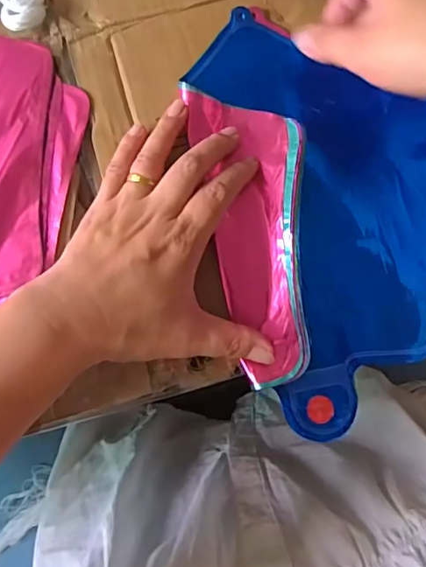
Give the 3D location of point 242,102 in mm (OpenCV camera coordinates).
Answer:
(20, -123, 319)

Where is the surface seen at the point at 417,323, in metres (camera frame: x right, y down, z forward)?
(0.129, 0.023, 0.316)

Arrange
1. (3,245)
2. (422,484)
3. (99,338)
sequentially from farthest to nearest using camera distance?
(422,484) → (3,245) → (99,338)

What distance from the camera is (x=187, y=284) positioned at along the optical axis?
0.278 metres

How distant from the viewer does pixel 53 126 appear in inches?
12.34

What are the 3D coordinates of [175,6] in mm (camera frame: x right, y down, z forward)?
(-27, -197, 325)

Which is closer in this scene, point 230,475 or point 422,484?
point 422,484

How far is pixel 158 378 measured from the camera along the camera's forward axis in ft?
1.030

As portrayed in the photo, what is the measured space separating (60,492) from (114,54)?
1.188 feet

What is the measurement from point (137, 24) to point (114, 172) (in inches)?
4.60

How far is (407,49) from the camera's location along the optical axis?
0.738 ft

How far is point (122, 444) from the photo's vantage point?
48.2 centimetres

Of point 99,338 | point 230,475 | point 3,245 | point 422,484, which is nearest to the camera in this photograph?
point 99,338

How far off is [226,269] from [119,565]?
0.675 ft

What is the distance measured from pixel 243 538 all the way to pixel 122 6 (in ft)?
1.225

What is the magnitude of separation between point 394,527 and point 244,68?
0.991ft

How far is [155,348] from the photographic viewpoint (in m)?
0.272

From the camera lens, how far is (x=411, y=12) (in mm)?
217

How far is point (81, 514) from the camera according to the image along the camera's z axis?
1.398 ft

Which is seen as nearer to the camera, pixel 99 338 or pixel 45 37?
pixel 99 338

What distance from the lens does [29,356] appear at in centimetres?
24.3

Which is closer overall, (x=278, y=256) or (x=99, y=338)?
(x=99, y=338)

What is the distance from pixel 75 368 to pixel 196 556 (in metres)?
0.154
